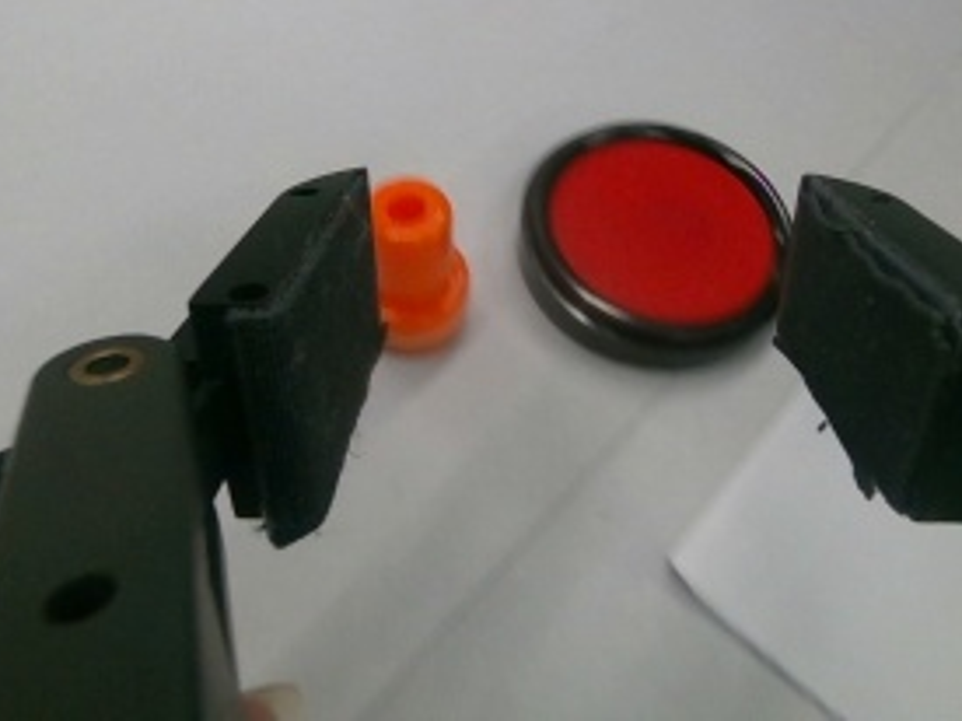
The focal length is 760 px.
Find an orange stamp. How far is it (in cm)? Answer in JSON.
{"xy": [418, 260], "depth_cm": 15.1}
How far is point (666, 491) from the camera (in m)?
0.156
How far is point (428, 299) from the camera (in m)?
0.159
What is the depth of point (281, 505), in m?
0.083
